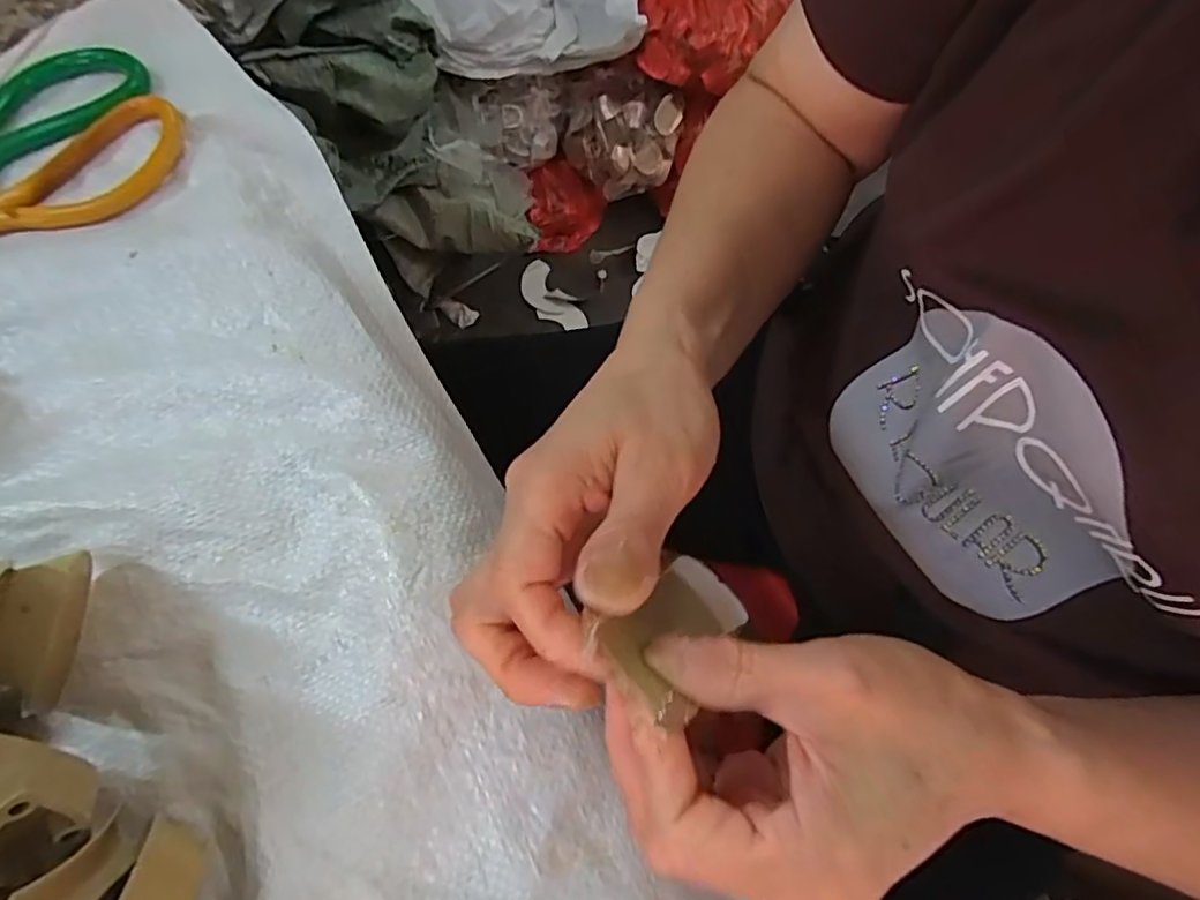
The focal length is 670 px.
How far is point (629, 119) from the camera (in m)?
0.990
